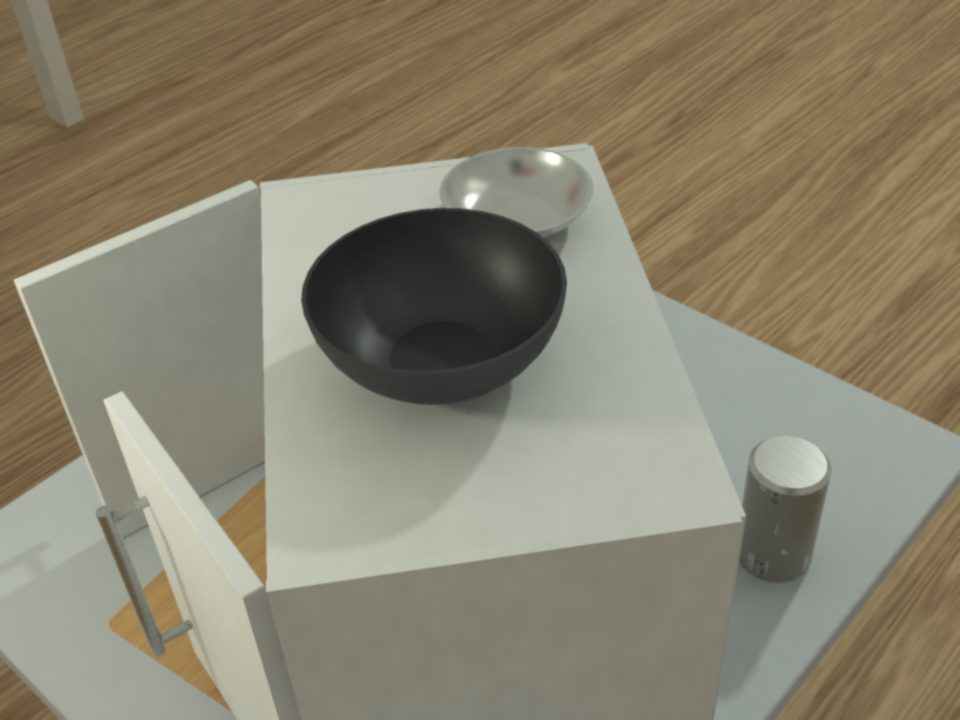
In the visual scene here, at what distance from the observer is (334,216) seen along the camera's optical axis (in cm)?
94.1

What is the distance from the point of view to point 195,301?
100.1cm

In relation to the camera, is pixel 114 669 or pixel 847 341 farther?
pixel 847 341

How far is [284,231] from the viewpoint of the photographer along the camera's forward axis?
92.9 centimetres

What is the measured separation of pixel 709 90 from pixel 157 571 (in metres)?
2.133

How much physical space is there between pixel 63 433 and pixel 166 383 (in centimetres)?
113.4

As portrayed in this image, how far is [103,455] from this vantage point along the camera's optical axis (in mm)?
1026

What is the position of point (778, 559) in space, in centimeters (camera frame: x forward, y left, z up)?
(99.6, -25.3, -16.9)

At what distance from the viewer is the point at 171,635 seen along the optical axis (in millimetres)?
915

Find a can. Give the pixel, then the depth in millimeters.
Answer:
[783, 507], 953 millimeters

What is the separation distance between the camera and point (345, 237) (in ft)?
2.653

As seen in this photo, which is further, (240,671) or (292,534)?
(240,671)

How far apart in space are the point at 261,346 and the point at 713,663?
50.6 cm

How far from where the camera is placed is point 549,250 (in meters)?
0.788

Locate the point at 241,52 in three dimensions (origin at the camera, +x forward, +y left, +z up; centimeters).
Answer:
(309.4, 62.7, 80.8)

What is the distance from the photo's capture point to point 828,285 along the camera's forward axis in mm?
2264

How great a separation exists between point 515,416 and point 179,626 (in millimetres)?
347

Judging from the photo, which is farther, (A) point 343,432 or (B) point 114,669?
(B) point 114,669
